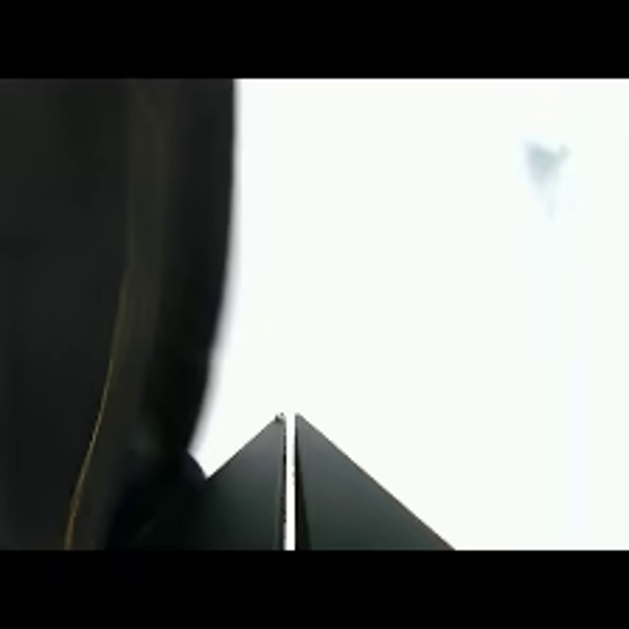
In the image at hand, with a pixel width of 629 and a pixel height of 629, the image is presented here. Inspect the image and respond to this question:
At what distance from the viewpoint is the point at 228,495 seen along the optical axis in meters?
0.12

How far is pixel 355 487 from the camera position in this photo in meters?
0.12

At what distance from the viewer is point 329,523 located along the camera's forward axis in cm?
11.3

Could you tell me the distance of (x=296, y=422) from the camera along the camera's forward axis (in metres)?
0.16

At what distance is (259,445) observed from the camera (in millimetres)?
147

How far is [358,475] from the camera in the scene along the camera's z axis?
12.9cm

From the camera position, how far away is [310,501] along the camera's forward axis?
129mm

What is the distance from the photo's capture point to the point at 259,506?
0.11m

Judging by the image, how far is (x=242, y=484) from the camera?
123 millimetres
